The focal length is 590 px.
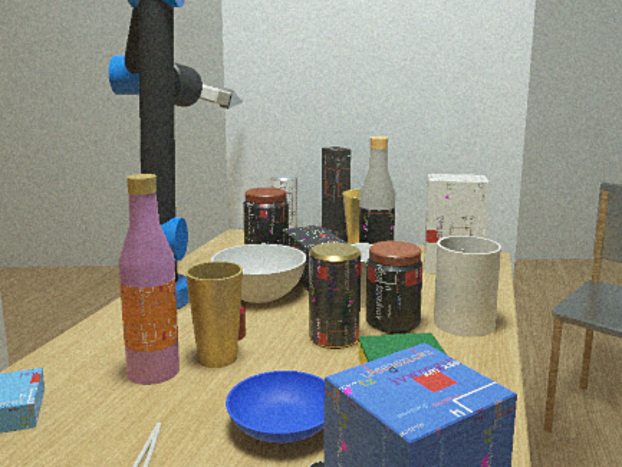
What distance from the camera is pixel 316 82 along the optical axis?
1.165 metres

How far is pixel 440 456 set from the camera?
0.897 feet

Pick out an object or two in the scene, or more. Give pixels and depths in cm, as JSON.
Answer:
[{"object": "mug", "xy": [467, 285], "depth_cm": 76.6}, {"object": "cup", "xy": [216, 311], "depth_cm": 68.1}, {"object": "bottle", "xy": [148, 289], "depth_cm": 64.1}, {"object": "bowl", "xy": [277, 405], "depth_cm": 62.5}]

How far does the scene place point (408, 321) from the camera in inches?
31.02

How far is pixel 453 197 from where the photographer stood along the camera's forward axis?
0.974 m

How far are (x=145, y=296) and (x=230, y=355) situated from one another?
132mm

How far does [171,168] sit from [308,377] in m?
0.373

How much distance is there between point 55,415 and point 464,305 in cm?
49.5

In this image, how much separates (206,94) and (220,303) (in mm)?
508

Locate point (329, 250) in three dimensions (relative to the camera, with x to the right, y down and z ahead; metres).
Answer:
(0.023, 0.021, 0.741)

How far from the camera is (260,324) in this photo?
0.823 m

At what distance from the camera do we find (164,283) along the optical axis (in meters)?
0.650

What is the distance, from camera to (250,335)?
790mm

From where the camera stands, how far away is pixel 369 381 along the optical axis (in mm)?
307

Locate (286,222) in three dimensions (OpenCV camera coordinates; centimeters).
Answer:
(-4.3, -2.1, 103.2)
